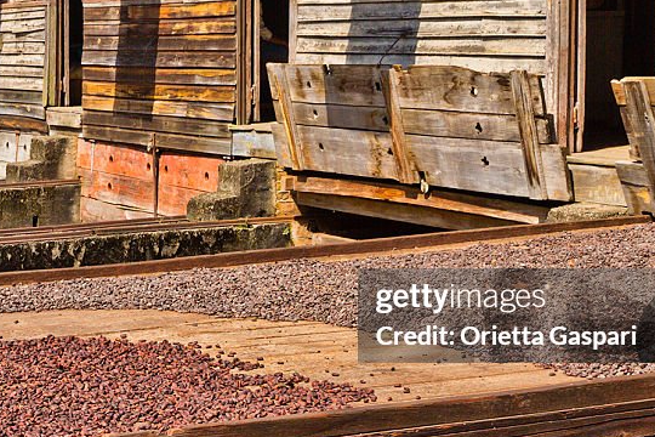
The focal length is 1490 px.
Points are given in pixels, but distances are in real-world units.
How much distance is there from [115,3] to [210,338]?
9.99 meters

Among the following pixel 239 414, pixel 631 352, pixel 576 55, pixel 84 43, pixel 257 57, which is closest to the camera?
pixel 239 414

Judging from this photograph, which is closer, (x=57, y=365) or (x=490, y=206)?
(x=57, y=365)

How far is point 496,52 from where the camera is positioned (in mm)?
10753

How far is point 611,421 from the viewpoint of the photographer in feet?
18.8

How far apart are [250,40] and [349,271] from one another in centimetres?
585

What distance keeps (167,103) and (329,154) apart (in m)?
3.43

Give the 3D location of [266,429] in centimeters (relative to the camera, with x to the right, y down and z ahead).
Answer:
(-21, 70, 502)

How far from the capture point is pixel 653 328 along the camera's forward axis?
22.3 feet

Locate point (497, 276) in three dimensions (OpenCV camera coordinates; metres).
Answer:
(0.87, 0.29, 7.75)

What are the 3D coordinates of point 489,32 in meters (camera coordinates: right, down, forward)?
(1.17, -1.34, 10.84)

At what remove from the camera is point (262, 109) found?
47.0 feet

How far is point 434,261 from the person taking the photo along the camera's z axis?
8460 mm

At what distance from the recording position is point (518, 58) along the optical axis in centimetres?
1054

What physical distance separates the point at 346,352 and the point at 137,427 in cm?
164

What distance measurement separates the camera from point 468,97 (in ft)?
34.0

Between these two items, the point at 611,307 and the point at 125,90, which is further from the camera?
the point at 125,90

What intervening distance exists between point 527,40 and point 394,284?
10.2 ft

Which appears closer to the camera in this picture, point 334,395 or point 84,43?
point 334,395

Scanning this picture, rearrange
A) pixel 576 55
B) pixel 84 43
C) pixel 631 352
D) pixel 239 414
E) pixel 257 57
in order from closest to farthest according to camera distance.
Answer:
pixel 239 414, pixel 631 352, pixel 576 55, pixel 257 57, pixel 84 43

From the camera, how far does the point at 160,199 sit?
50.9ft

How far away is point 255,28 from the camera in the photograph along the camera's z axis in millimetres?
13864

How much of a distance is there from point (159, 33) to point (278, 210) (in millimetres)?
3251
